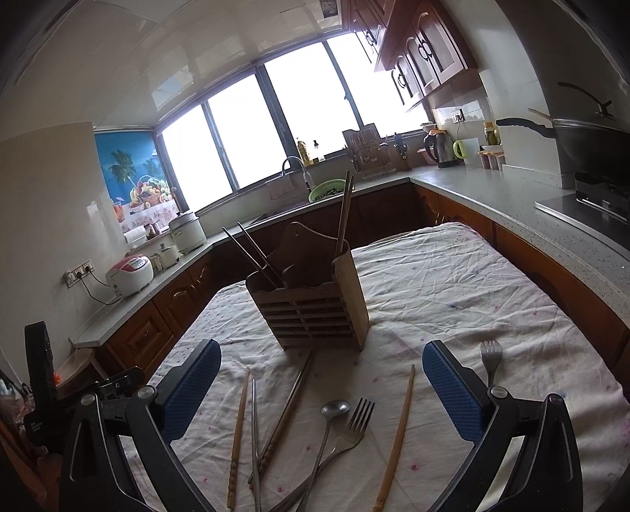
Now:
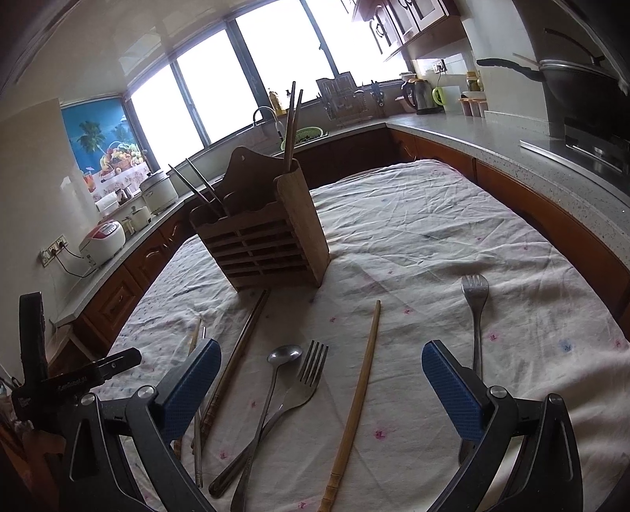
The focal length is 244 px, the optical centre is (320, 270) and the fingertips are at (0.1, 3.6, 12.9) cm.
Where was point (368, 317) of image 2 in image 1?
[404, 378]
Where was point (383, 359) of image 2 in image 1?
[417, 412]
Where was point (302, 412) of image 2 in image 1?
[352, 454]
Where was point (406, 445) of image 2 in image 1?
[434, 474]
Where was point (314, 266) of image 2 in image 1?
[358, 334]
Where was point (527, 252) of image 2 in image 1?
[535, 317]
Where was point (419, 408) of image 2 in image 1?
[444, 447]
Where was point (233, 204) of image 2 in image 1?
[290, 278]
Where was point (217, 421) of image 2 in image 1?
[273, 462]
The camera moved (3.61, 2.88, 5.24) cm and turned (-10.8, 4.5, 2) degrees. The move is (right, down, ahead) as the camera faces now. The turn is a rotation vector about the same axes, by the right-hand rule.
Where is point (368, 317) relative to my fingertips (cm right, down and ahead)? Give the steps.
In image 1: (404, 378)
Lens distortion: too large to triangulate
Depth ≈ 23.2 cm
Right of the camera ≈ 4.8 cm
Down from the camera ≈ 4.6 cm
Offset = (right, down, depth) - fingertips = (4.8, 4.6, 23.2) - (0.1, 3.6, 12.9) = (4.7, 1.0, 10.3) cm
Between the fingers? no
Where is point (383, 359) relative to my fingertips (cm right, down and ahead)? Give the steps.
In image 1: (417, 412)
Lens distortion: too large to triangulate
Depth ≈ 18.9 cm
Right of the camera ≈ 5.3 cm
Down from the camera ≈ 7.4 cm
Offset = (right, down, depth) - fingertips = (5.3, 7.4, 18.9) - (0.1, 3.6, 12.9) = (5.2, 3.8, 6.0) cm
Between the fingers? no
